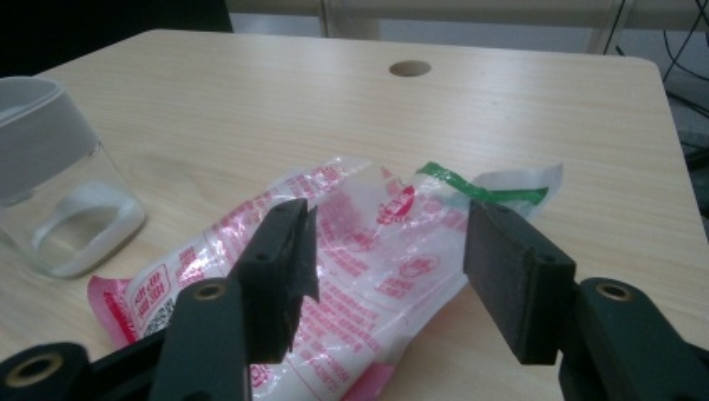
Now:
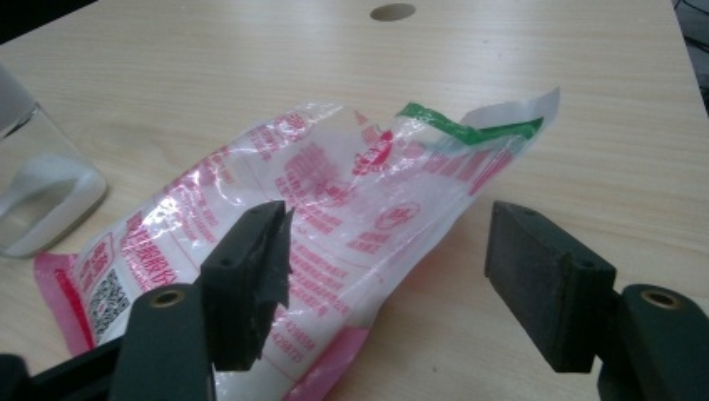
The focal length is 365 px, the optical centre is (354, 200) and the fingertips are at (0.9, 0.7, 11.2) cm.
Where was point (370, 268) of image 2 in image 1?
[398, 312]
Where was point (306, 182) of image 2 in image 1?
[335, 227]
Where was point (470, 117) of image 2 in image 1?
[483, 179]
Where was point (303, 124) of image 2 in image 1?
[337, 176]
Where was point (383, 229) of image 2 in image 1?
[407, 277]
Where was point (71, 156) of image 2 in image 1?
[116, 185]
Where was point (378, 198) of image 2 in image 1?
[401, 247]
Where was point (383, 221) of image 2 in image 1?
[407, 269]
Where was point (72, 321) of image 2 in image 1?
[124, 341]
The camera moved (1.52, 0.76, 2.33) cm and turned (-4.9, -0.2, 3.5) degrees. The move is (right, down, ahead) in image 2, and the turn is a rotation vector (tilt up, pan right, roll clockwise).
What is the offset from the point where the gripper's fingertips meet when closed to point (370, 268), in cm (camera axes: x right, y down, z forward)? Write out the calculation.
Same point in image 1: (398, 312)
Lens distortion: small
With the camera's turn undone = (398, 312) rotated by (4.9, 0.2, -3.5) degrees = (404, 276)
Disparity in x = 404 - 370 = 34 px
Pixels from centre = 404 - 354 = 50 px
Depth = (focal length * move right - pixels from centre * move ahead) / disparity = (365 * 1.52 - 50 * 2.33) / 34 = (554.8 - 116.5) / 34 = 438.3 / 34 = 12.9 cm
Right of the camera = (x - centre x) * depth / focal length = (370 - 354) * 12.9 / 365 = 0.6 cm
Down from the camera = (y - centre y) * depth / focal length = (268 - 200) * 12.9 / 365 = 2.4 cm
Offset = (right, down, depth) - fingertips = (0.6, 2.4, 12.9) - (0.9, 0.7, 11.2) = (-0.3, 1.7, 1.7) cm
Between the fingers? no
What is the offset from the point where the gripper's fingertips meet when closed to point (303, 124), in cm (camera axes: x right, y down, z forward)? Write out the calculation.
Same point in image 1: (337, 176)
Lens distortion: small
With the camera's turn undone = (337, 176) rotated by (4.9, 0.2, -3.5) degrees = (336, 145)
Disparity in x = 336 - 303 = 33 px
Pixels from centre = 336 - 354 = -18 px
Depth = (focal length * move right - pixels from centre * move ahead) / disparity = (365 * 1.52 - (-18) * 2.33) / 33 = (554.8 - (-41.94)) / 33 = 596.74 / 33 = 18.1 cm
Right of the camera = (x - centre x) * depth / focal length = (303 - 354) * 18.1 / 365 = -2.5 cm
Down from the camera = (y - centre y) * depth / focal length = (124 - 200) * 18.1 / 365 = -3.8 cm
Offset = (right, down, depth) - fingertips = (-2.5, -3.8, 18.1) - (0.9, 0.7, 11.2) = (-3.4, -4.5, 6.9) cm
Between the fingers? no
